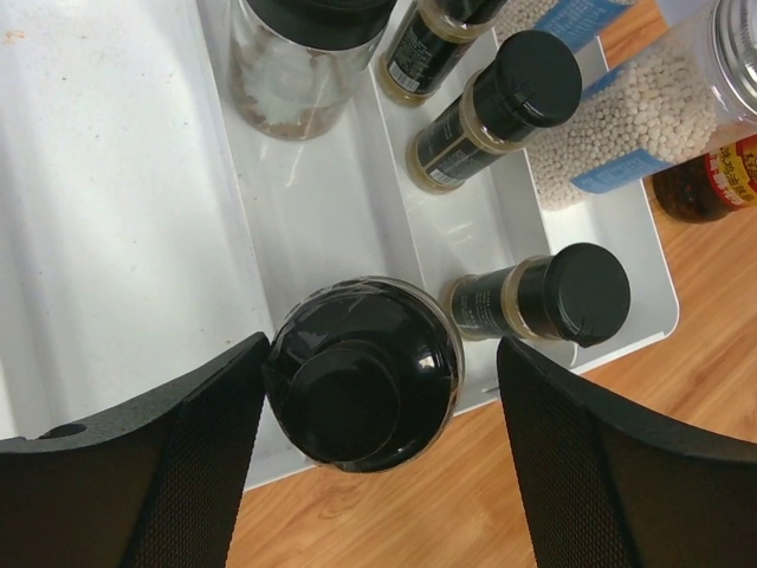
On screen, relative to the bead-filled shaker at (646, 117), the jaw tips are lower.
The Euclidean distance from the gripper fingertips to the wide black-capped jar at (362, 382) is 45 millimetres.
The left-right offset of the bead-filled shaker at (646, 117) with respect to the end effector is 121 millimetres to the right.
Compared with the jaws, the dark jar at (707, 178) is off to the right.
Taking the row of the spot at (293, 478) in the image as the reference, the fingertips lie above it.
